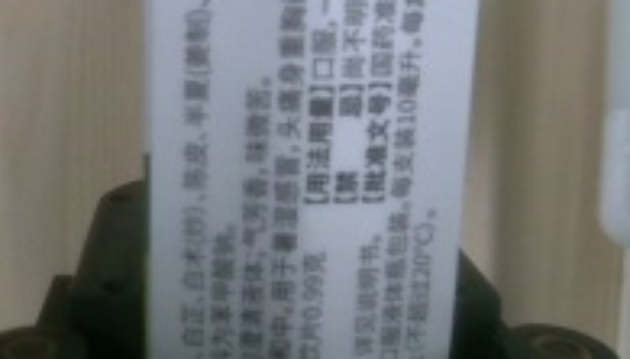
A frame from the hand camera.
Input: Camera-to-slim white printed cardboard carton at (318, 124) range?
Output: Estimated at 0.065 metres.
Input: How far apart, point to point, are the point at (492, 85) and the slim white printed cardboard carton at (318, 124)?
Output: I get 0.137 metres.
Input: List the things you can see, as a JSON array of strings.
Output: ["white carton with Chinese print", "dark gripper parts", "pale wood-look surface", "whitish rounded object at the right edge"]
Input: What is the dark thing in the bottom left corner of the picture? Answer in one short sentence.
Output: It is part of the gripper.
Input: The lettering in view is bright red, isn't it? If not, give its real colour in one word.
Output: Grey
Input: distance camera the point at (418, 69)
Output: I'd estimate 0.067 metres.
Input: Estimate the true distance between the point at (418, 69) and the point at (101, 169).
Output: That's roughly 0.123 metres.
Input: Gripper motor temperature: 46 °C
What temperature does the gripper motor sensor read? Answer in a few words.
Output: 46 °C
